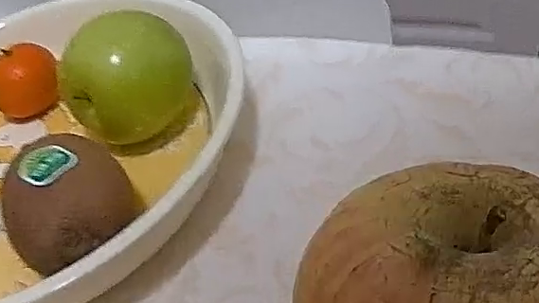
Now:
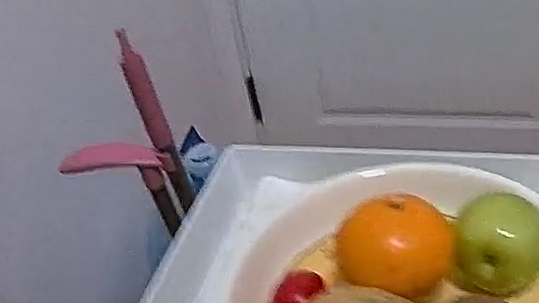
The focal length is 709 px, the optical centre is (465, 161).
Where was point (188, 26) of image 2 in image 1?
out of view
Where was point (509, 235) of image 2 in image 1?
[126, 58]
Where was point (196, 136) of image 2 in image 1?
hidden
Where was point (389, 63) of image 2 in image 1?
out of view
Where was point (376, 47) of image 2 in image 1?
out of view
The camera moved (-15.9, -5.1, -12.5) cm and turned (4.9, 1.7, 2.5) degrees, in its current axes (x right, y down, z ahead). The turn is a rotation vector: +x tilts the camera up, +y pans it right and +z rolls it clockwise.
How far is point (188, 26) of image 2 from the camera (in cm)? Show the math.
Match in image 1: out of view, so can't triangulate
Depth ≈ 128.5 cm
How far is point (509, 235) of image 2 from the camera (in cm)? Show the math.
Match in image 1: (126, 58)
Lens distortion: too large to triangulate
Depth ≈ 36.7 cm
